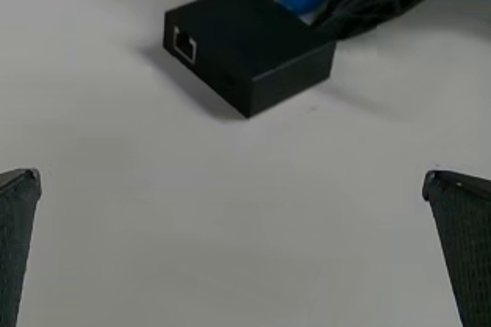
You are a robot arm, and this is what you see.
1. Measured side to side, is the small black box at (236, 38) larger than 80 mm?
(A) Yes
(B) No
(B) No
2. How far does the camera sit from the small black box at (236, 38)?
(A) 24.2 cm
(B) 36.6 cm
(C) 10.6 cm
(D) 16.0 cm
(A) 24.2 cm
